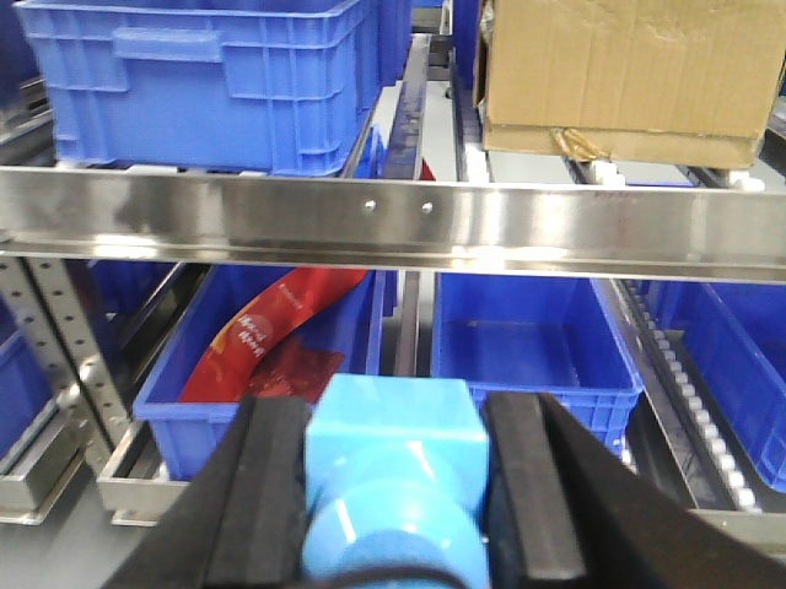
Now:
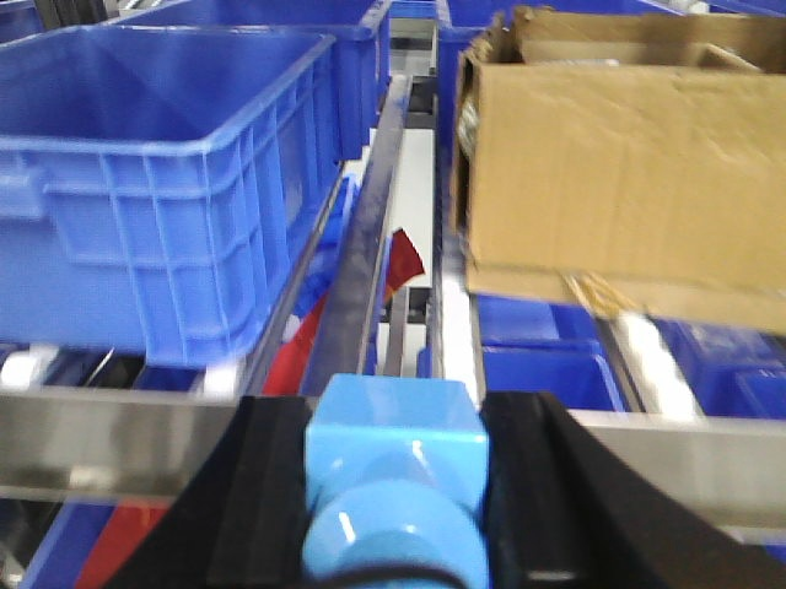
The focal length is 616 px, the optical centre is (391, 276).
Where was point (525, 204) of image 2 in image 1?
[525, 76]
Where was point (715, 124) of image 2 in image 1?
[651, 13]
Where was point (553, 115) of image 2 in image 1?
[544, 10]
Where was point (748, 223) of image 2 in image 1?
[675, 85]
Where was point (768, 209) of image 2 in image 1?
[688, 73]
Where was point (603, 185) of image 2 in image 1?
[579, 61]
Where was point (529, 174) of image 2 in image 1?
[529, 54]
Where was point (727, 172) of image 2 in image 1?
[660, 48]
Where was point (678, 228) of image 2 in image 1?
[629, 91]
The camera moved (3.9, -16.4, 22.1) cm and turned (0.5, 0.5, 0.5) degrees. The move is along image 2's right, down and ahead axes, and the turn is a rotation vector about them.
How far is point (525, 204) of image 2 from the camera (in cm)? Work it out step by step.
Match in image 1: (525, 76)
Lens distortion: small
Corrected for the turn = (525, 76) rotated by (-0.5, -0.5, -0.5) degrees = (517, 81)
Disparity in y = 81 − 204 = -123 px
Pixels from centre = 81 − 276 = -195 px
Depth = (focal length × move down − pixels from centre × move ahead) / disparity = (616 × (-16.4) − (-195) × 22.1) / (-123) = (-10102.4 − (-4309.5)) / (-123) = -5792.9 / (-123) = 47.1 cm
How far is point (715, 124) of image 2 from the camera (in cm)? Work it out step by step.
Match in image 1: (651, 13)
Lens distortion: small
Corrected for the turn = (651, 13) rotated by (-0.5, -0.5, -0.5) degrees = (641, 18)
Disparity in y = 18 − 124 = -106 px
Pixels from centre = 18 − 276 = -258 px
Depth = (focal length × move down − pixels from centre × move ahead) / disparity = (616 × (-16.4) − (-258) × 22.1) / (-106) = (-10102.4 − (-5701.8)) / (-106) = -4400.6 / (-106) = 41.5 cm
